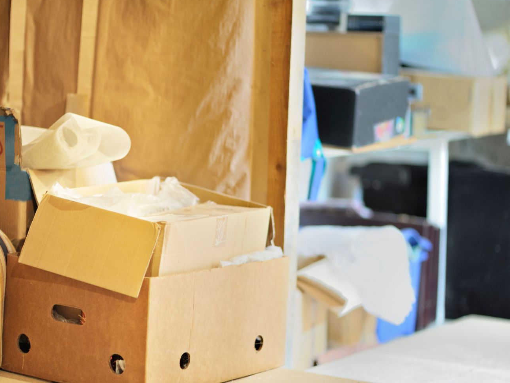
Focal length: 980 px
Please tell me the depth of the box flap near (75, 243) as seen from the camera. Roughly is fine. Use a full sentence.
Along the camera's viewing axis, the box flap near (75, 243) is 1.6m out.
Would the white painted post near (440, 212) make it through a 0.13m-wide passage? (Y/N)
Y.
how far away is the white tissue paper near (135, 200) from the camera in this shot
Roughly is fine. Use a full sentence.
Judging by eye, the white tissue paper near (135, 200) is 1.7m from the camera.
